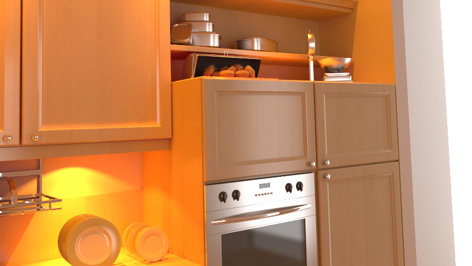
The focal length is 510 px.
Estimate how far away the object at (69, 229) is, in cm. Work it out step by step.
Edges: (93, 214), (65, 259)
Physical size ~ 21.3 cm
Size in pixels = sqrt((93 - 65)**2 + (259 - 214)**2) = 53 px
Depth = focal length * physical size / size in pixels = 510 * 21.3 / 53 = 205.0 cm
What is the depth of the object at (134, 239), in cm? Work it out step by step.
Edges: (144, 223), (133, 253)
Physical size ~ 13.4 cm
Size in pixels = sqrt((144 - 133)**2 + (253 - 223)**2) = 32 px
Depth = focal length * physical size / size in pixels = 510 * 13.4 / 32 = 213.6 cm
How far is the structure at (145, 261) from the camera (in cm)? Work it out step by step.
Edges: (126, 255), (165, 259)
Physical size ~ 16.6 cm
Size in pixels = sqrt((165 - 126)**2 + (259 - 255)**2) = 39 px
Depth = focal length * physical size / size in pixels = 510 * 16.6 / 39 = 217.1 cm
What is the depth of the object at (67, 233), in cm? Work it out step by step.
Edges: (94, 215), (65, 259)
Physical size ~ 21.7 cm
Size in pixels = sqrt((94 - 65)**2 + (259 - 215)**2) = 53 px
Depth = focal length * physical size / size in pixels = 510 * 21.7 / 53 = 208.8 cm
